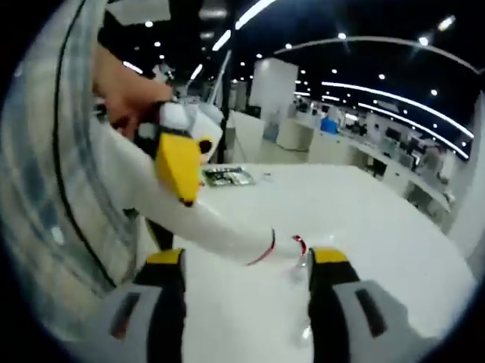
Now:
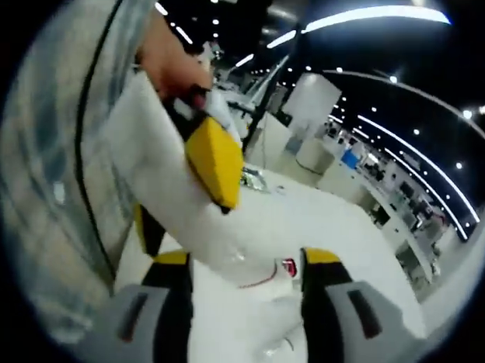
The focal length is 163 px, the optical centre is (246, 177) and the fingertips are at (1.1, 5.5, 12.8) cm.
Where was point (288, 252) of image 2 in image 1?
[293, 233]
